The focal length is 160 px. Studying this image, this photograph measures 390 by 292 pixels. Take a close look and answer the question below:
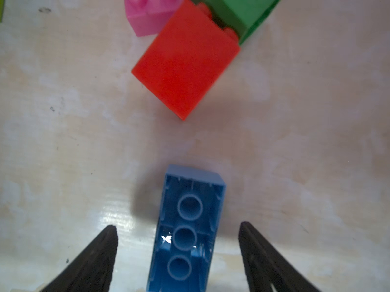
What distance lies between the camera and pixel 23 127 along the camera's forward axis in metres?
0.10

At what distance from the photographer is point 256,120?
10.7 centimetres

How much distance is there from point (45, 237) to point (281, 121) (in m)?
0.18

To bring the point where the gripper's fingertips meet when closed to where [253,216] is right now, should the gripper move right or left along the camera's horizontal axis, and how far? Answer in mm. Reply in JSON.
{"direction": "right", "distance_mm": 48}

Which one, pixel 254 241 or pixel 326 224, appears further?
pixel 326 224

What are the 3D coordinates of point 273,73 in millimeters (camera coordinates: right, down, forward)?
(47, -42, 105)

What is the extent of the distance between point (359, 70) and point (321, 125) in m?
0.04

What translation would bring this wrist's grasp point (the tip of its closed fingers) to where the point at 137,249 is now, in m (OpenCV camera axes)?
(-0.030, 0.019, 0.016)

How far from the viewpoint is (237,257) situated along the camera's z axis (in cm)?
11.7

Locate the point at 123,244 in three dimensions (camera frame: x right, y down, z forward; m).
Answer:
(-0.050, 0.064, 0.111)

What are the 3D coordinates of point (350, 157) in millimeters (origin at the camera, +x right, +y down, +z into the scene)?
(95, 6, 113)

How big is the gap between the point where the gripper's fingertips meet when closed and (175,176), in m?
0.03

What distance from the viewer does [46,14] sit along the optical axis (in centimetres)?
9.3

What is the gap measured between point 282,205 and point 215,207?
0.169ft

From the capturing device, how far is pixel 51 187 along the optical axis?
0.342 ft

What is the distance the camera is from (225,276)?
0.12m

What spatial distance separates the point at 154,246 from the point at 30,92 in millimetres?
122

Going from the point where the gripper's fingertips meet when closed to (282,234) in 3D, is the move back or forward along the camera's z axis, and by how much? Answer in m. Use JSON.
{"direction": "forward", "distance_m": 0.020}

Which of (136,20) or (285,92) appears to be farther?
(285,92)

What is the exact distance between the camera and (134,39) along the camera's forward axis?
0.10 meters

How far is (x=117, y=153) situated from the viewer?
10.5 centimetres

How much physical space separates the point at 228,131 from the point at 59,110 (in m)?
0.11

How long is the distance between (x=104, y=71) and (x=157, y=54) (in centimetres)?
5.0

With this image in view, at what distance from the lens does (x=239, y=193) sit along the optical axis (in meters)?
0.11
